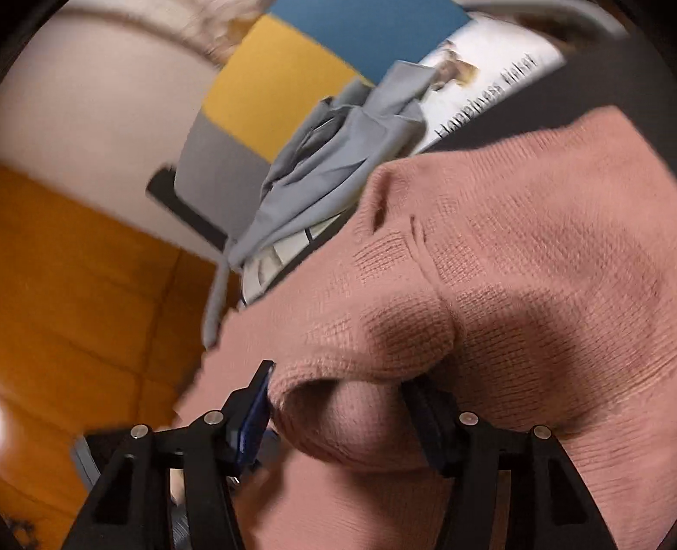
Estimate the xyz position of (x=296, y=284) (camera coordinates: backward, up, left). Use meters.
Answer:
(-0.247, -0.009, 0.039)

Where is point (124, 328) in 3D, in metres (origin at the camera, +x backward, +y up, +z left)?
(-0.937, -0.227, 1.013)

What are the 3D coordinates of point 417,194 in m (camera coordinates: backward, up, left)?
(-0.178, 0.058, -0.056)

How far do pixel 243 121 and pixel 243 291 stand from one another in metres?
0.53

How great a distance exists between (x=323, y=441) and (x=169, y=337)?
131.6cm

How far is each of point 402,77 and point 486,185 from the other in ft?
1.50

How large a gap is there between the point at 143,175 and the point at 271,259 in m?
0.98

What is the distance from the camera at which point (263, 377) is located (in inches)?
3.75

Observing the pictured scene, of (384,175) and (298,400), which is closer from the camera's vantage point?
(298,400)

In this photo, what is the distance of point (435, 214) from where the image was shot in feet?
0.51

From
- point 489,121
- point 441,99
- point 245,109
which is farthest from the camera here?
point 245,109

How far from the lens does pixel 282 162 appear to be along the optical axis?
2.239ft

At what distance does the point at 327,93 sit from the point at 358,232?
61.5 cm

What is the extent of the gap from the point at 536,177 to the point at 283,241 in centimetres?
61.2

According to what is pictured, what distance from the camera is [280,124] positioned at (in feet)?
2.21

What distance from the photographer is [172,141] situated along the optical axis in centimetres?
91.0

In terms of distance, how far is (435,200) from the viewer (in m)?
0.16

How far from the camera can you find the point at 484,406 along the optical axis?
0.09m

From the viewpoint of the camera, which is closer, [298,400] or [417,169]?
[298,400]

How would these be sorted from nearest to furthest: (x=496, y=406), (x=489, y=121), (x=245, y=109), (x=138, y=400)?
(x=496, y=406) → (x=489, y=121) → (x=245, y=109) → (x=138, y=400)

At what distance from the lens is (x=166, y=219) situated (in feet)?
4.08

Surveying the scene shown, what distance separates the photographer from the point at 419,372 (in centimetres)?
9.0
